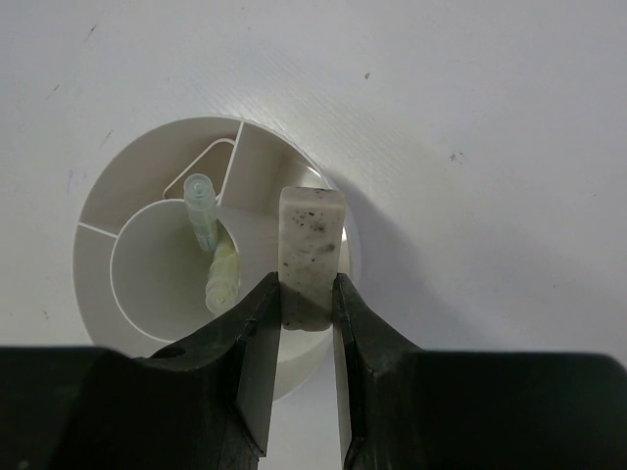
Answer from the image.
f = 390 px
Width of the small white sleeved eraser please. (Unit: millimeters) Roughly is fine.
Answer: 20
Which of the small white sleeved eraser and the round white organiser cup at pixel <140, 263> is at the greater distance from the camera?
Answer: round white organiser cup
